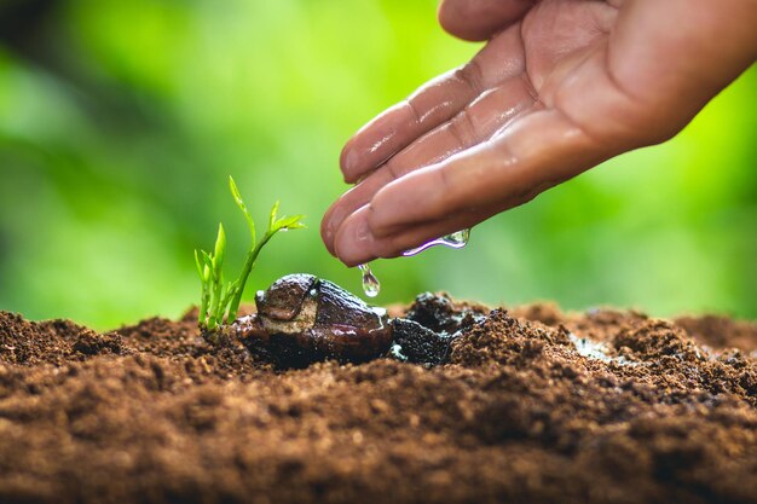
Estimate the distance between the camera and the brown seed pod. Give it in centimetres. Answer in a sentence. Answer: Its depth is about 31.2 centimeters.
Which is the far one, the sprouting seed or pixel (536, 415)? Answer in a sentence. Answer: The sprouting seed, it's more distant.
What is the distance between the water droplet at (443, 241) and the brown seed pod at (313, 324), measured point to point? Give it in centimetres. Tell me briefly. Answer: Roughly 4.9 centimeters in a straight line.
What's the distance from my viewpoint to the water droplet at (443, 241)? Give it in centimetres. Tell me briefly. Answer: 33.4 centimeters.
Is it pixel (414, 430) or the plant stem at (246, 274) that's closer to the camera? Answer in a sentence. Answer: I'd say pixel (414, 430).
How far away from the viewer does pixel (283, 347) sit? Give it in centimetres. Answer in a sentence. Answer: I'd say 31.3 centimeters.
how far away is pixel (281, 355) from the camera in this shot
Give it in centimetres. Answer in a sentence. Answer: Pixel (281, 355) sits about 31.4 centimeters away.
